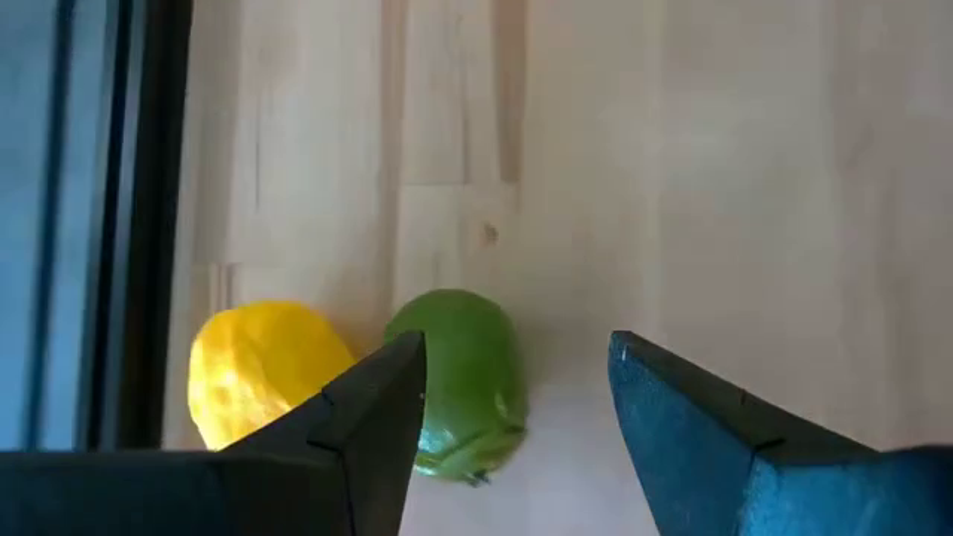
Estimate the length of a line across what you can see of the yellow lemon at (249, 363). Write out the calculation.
Physical span: about 4.5 cm
Opposite edges: (188, 401), (325, 318)
Span in pixels = sqrt((325 - 188)^2 + (401 - 318)^2) = 160 px
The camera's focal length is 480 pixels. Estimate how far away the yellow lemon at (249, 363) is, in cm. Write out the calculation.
Depth = focal length * physical span / span in pixels = 480 * 4.5 / 160 = 13.5 cm
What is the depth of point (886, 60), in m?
0.133
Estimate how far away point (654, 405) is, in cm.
8.4
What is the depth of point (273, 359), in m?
0.129
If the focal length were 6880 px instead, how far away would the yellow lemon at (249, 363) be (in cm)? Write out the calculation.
Depth = focal length * physical span / span in pixels = 6880 * 4.5 / 160 = 193.5 cm
